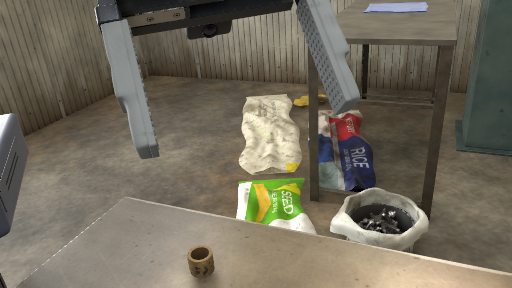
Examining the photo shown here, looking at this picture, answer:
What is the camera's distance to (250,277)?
388 millimetres

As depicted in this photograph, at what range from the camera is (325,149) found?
1965 mm

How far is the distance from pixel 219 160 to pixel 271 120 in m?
0.47

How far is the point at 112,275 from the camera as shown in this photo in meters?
0.40

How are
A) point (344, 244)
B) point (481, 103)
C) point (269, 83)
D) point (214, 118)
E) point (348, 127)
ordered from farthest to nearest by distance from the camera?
point (269, 83)
point (214, 118)
point (348, 127)
point (481, 103)
point (344, 244)

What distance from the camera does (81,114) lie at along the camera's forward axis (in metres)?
2.75

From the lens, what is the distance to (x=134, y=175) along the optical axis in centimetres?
193.1

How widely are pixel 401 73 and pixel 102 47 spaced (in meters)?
2.11

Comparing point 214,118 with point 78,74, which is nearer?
point 214,118

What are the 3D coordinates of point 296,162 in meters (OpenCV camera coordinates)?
(0.191, 0.087, 1.919)

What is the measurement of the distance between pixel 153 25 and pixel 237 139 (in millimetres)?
1964

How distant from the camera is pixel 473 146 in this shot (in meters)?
1.91

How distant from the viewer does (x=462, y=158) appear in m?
1.86

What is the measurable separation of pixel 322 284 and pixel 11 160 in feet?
1.59

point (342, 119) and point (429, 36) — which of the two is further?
point (342, 119)

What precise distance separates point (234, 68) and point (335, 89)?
2992 millimetres

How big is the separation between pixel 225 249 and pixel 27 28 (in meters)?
2.51

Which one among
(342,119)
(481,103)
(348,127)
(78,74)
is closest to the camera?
(481,103)

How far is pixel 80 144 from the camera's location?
2.30 meters

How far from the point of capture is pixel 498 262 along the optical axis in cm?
126.5

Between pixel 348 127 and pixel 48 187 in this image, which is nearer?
pixel 48 187

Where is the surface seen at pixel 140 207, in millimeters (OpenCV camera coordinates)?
(-144, 79, 510)

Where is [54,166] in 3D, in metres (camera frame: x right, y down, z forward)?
(-1.026, 0.115, 2.076)
